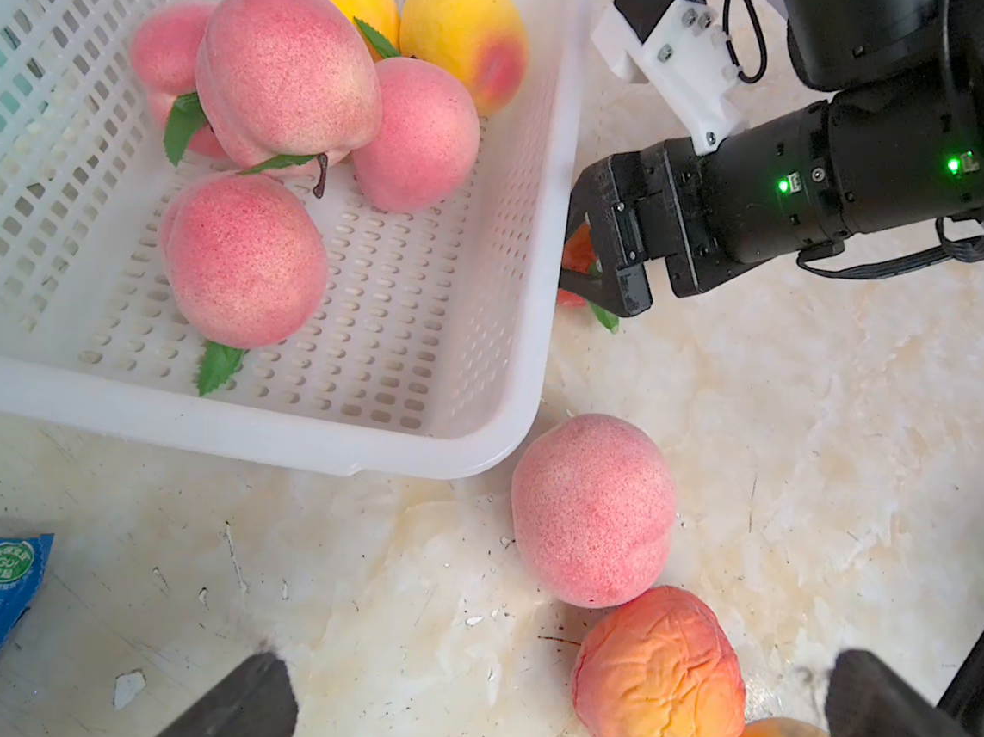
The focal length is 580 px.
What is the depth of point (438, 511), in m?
0.30
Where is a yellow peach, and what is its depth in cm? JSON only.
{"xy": [463, 25], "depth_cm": 33.8}
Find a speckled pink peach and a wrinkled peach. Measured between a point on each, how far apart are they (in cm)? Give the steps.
Speckled pink peach: at (595, 501), depth ~ 24.4 cm
Wrinkled peach: at (659, 691), depth ~ 23.5 cm
Offset in the image plane ~ 7.5 cm
Depth offset = 24.4 - 23.5 = 0.9 cm
Total distance = sqrt(offset in the image plane**2 + depth offset**2) = sqrt(7.5**2 + 0.9**2) = 7.6 cm
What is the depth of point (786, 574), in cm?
34.0
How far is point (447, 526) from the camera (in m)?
0.30
